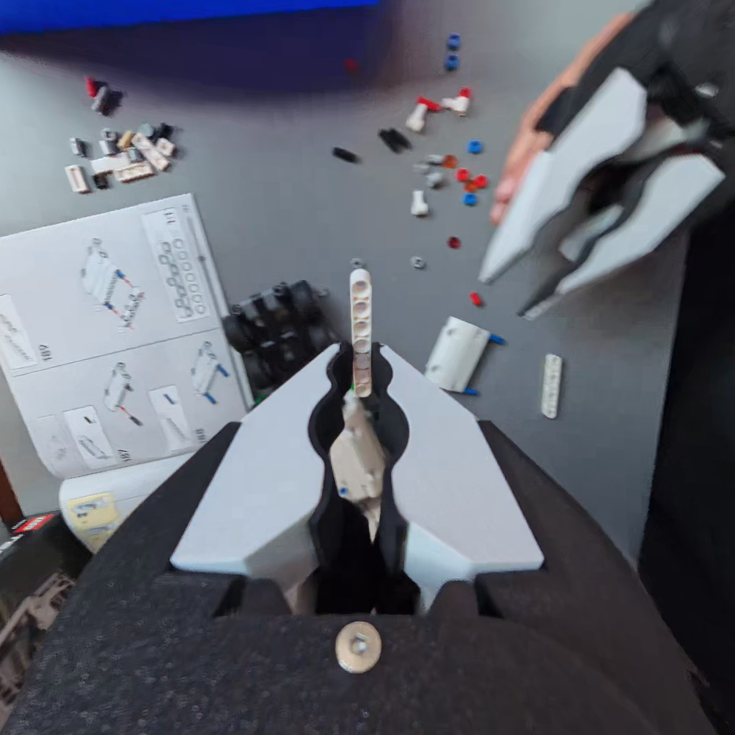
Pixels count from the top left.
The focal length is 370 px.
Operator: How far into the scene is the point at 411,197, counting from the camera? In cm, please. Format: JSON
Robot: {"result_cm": 28.3}
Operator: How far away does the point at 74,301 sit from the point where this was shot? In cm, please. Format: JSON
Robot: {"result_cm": 28.1}
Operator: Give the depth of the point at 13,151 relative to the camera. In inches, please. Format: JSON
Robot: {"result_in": 10.2}
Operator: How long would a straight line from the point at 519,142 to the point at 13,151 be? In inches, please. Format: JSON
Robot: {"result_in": 12.9}
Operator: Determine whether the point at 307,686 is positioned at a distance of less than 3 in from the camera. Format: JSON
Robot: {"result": true}
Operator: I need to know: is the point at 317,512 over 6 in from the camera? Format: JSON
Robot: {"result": false}
